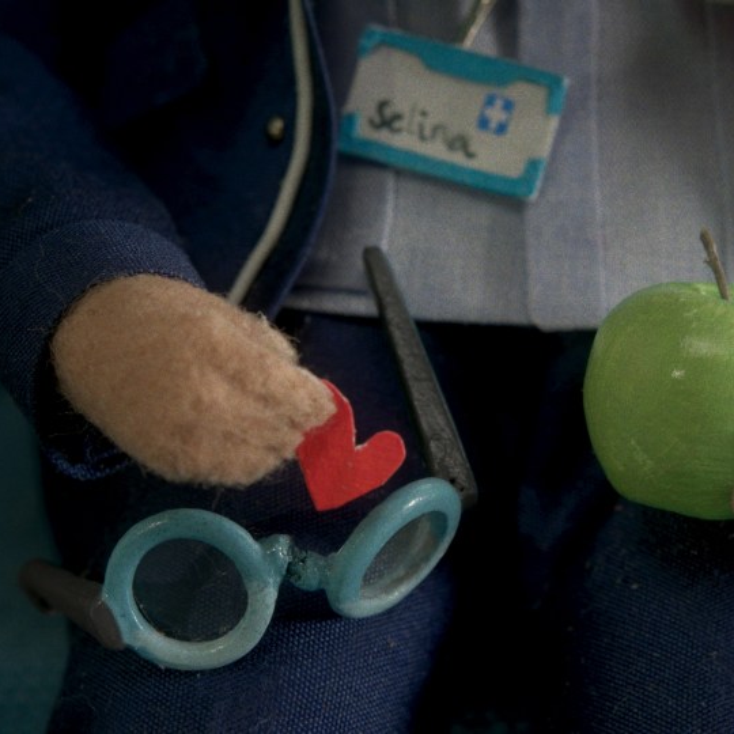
Q1. Based on this photo, what's the distance between the red heart shape @ (345, 458) and the eyeglass temple arm @ (419, 383)? Round it.
A1. roughly 0.02 m

Q2. How far into the scene is the red heart shape, counting from the camera? Round it.
A2. roughly 0.17 m

Q3. What's the distance to the white name tag from the camera position? Round it.
A3. roughly 0.21 m

Q4. Where along the depth axis is the eyeglass temple arm @ (419, 383), counting from the camera? Round it.
A4. roughly 0.19 m

Q5. Does the spot at (123, 355) lie farther from the camera than the spot at (551, 204)? Reply YES or NO.
A5. NO

